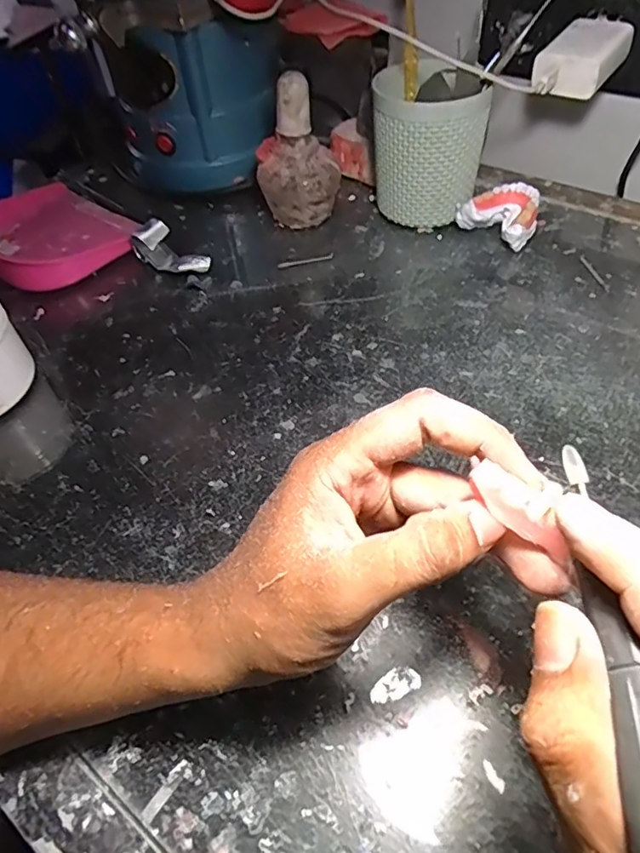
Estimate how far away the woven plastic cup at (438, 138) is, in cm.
48.4
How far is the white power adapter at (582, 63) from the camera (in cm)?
44.7
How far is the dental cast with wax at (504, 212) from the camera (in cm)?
48.2
